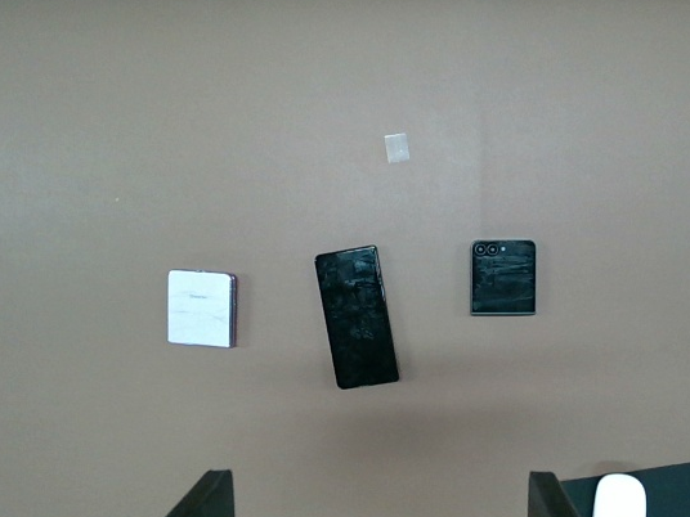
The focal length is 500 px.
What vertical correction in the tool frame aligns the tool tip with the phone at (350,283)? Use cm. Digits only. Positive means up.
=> +4
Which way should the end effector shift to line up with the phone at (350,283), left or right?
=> left
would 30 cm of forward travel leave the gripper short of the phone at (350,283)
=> yes
